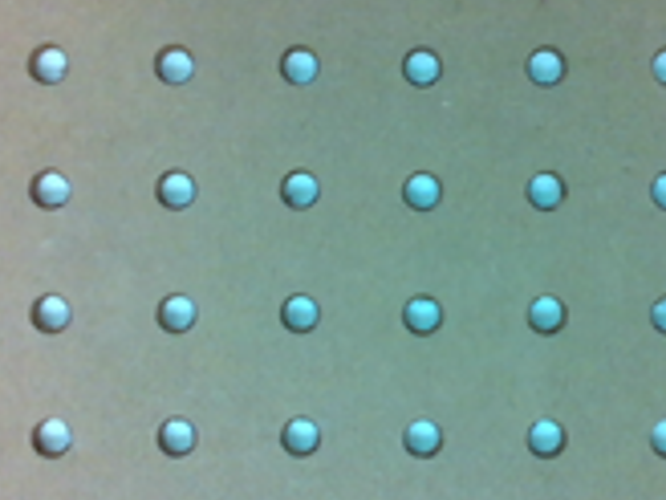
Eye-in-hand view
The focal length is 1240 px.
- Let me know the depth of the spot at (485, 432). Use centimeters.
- 25.2 cm.
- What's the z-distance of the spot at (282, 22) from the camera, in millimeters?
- 257 mm.
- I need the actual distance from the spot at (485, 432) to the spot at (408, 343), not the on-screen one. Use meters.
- 0.024 m.
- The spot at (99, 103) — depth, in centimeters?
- 26.0 cm.
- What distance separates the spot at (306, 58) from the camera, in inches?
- 10.2 in.
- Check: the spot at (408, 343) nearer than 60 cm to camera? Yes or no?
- Yes.
